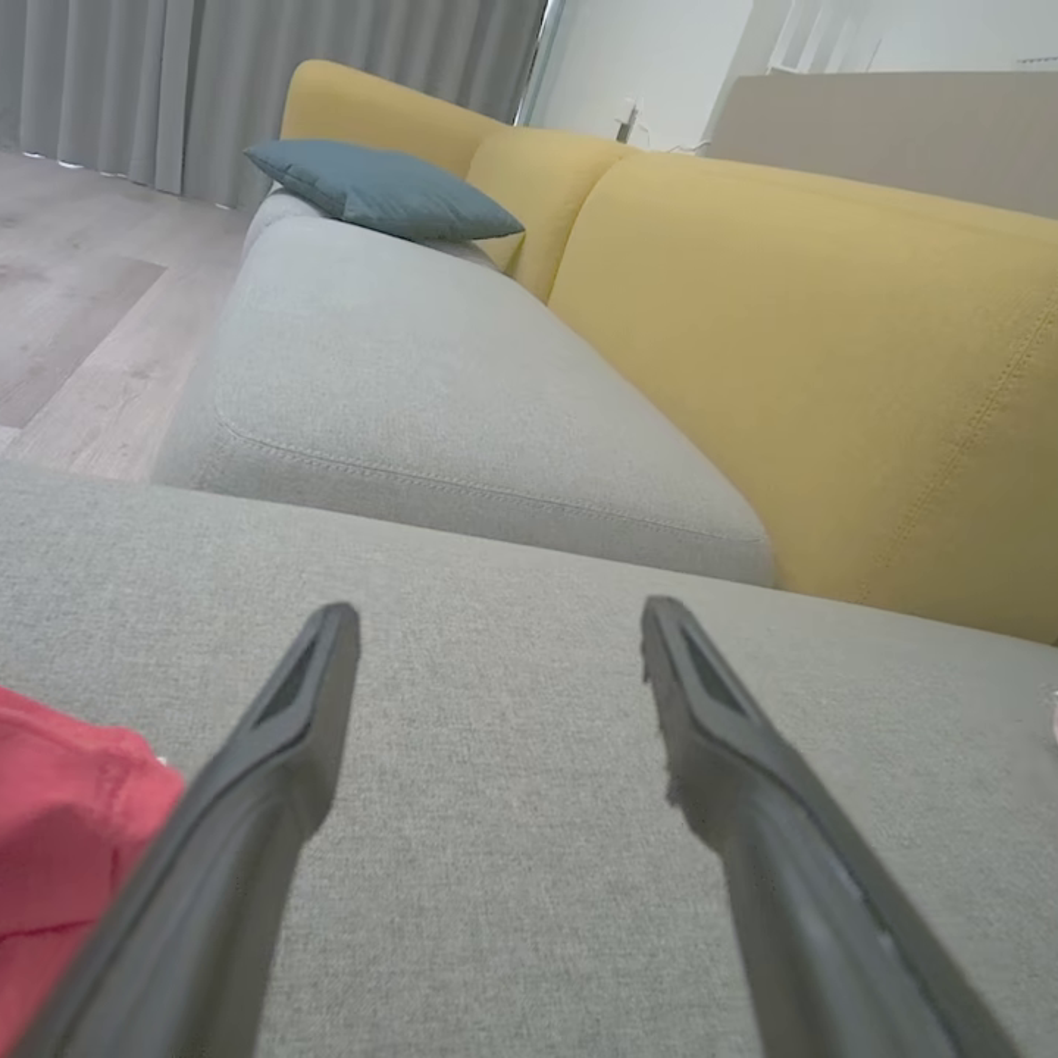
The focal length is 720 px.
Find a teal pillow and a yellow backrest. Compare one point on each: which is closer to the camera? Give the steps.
Teal pillow: pixel (387, 193), depth ≈ 147.2 cm
Yellow backrest: pixel (936, 365), depth ≈ 61.6 cm
Depths: 61.6 < 147.2
Answer: yellow backrest
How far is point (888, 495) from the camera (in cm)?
64.9
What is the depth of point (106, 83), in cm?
283.9
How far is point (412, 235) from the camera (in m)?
1.524
